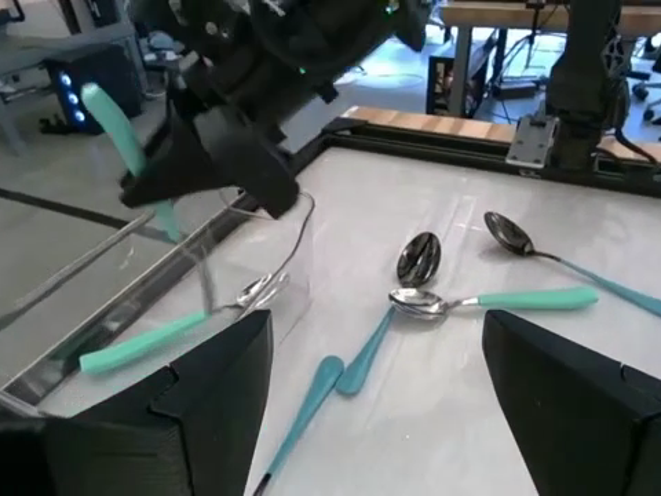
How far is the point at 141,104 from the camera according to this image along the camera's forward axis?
335.6 centimetres

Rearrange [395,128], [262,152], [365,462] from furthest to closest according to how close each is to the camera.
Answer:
[395,128] → [365,462] → [262,152]

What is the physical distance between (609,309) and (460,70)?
168.4 centimetres

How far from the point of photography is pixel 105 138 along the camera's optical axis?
3.016 m

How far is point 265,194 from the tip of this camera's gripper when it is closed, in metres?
0.128

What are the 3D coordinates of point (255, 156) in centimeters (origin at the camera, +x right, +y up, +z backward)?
(-3.5, 4.2, -20.8)

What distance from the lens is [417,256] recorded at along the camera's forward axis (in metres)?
0.454

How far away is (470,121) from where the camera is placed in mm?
766

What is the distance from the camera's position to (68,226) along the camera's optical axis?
217.9 cm

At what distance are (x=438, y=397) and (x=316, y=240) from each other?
0.243 m

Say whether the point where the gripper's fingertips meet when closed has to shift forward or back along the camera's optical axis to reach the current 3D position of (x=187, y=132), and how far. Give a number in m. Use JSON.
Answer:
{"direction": "forward", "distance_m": 0.146}

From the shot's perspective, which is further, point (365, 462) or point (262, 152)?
point (365, 462)

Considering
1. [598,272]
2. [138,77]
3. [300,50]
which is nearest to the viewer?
[300,50]

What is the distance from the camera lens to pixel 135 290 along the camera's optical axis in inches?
17.85

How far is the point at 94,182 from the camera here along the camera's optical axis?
252.1 cm

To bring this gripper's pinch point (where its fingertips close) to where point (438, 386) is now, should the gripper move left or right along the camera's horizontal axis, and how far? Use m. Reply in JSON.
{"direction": "right", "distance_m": 0.075}

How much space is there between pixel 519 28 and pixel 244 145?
5.765 feet

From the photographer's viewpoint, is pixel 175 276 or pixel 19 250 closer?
pixel 175 276

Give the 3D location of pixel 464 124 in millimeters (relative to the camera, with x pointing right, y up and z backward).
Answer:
(228, 209, -755)

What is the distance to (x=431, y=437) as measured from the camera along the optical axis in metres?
0.322

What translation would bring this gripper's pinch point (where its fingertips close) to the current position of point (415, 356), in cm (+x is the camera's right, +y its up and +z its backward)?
(6.1, -7.3, -27.4)

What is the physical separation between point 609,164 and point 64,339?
0.680 m

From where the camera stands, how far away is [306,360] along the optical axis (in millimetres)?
386

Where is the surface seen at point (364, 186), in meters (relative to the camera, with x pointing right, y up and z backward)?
(0.047, 0.085, -0.623)

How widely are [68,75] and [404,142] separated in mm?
2932

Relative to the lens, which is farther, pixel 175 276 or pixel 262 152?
pixel 175 276

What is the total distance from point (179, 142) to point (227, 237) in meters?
0.292
